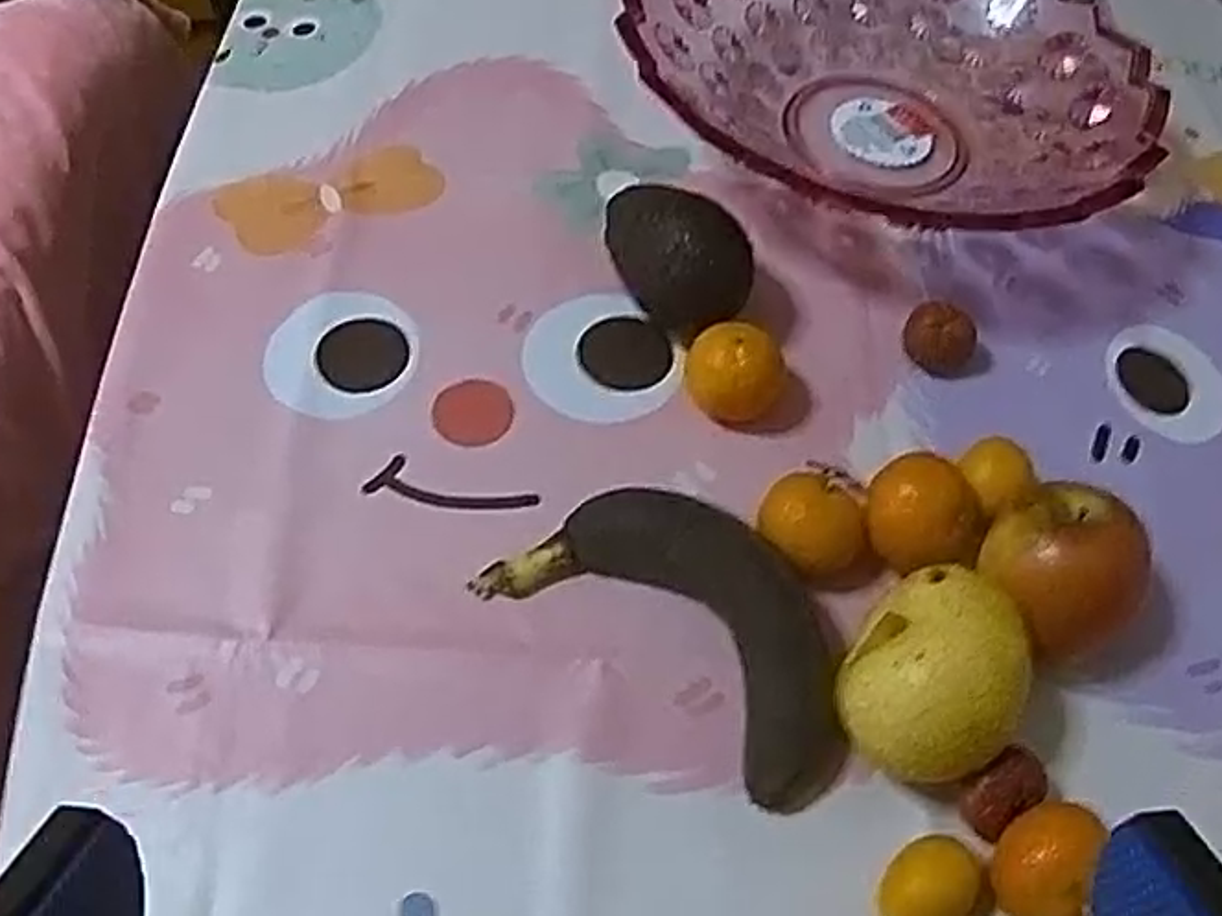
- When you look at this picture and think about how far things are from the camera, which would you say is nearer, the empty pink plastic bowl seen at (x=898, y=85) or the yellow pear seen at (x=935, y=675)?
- the yellow pear
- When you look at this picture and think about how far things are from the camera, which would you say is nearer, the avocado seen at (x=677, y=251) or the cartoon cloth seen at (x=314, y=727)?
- the cartoon cloth
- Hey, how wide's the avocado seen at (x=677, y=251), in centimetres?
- around 5.4 cm
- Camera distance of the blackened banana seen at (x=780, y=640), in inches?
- around 15.2 in
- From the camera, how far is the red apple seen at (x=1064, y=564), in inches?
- around 14.6 in
